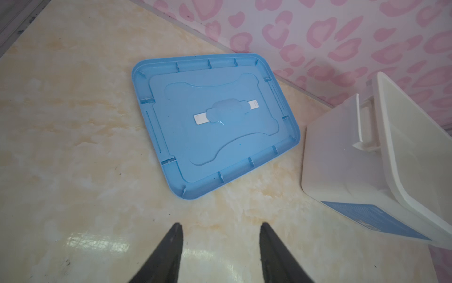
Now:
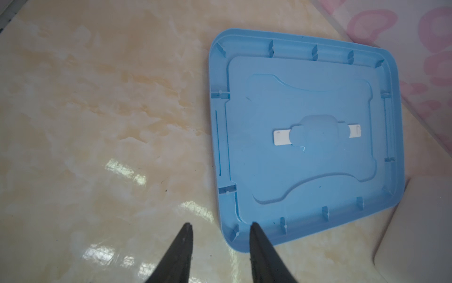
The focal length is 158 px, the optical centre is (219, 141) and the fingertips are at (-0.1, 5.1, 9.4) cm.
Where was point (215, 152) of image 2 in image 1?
[152, 137]
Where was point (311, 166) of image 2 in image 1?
[229, 132]
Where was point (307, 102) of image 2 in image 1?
[213, 93]
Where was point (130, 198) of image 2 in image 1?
[91, 185]
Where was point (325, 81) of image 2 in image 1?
[222, 79]
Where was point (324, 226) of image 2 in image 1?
[251, 169]
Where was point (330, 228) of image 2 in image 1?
[255, 169]
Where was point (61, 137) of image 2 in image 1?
[26, 153]
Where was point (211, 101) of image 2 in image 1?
[141, 106]
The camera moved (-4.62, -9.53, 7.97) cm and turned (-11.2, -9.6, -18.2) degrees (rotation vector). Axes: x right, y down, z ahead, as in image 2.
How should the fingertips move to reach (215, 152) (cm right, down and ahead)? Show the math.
Same point in image 1: (152, 137)
Lens distortion: small
With the camera's turn undone = (152, 137) rotated by (11.2, 9.6, 18.2) degrees = (189, 91)
Shift in y = 91 − 152 = -61 px
Pixels from centre = 91 − 141 = -50 px
Depth = (focal length × move down − pixels from centre × move ahead) / shift = (158 × (-9.53) − (-50) × 7.97) / (-61) = (-1505.74 − (-398.5)) / (-61) = -1107.24 / (-61) = 18.2 cm
Right of the camera = (x − centre x) × depth / focal length = (215 − 219) × 18.2 / 158 = -0.5 cm
Down from the camera = (y − centre y) × depth / focal length = (152 − 141) × 18.2 / 158 = 1.3 cm
Offset = (right, down, depth) − fingertips = (-0.5, 1.3, 18.2) − (-0.1, 5.1, 9.4) = (-0.4, -3.8, 8.8) cm
Is that point where the fingertips would close? no
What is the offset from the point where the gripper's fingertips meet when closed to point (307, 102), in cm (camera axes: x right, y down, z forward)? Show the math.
Same point in image 1: (213, 93)
Lens distortion: small
With the camera's turn undone = (213, 93) rotated by (11.2, 9.6, 18.2) degrees = (262, 61)
Shift in x = 262 − 307 = -45 px
Pixels from centre = 262 − 219 = 43 px
Depth = (focal length × move right − pixels from centre × move ahead) / shift = (158 × (-4.62) − 43 × 7.97) / (-45) = (-729.96 − 342.71) / (-45) = -1072.67 / (-45) = 23.8 cm
Right of the camera ≈ 13.3 cm
Down from the camera ≈ -5.4 cm
Offset = (right, down, depth) − fingertips = (13.3, -5.4, 23.8) − (-0.1, 5.1, 9.4) = (13.4, -10.5, 14.4) cm
Is that point where the fingertips would close? no
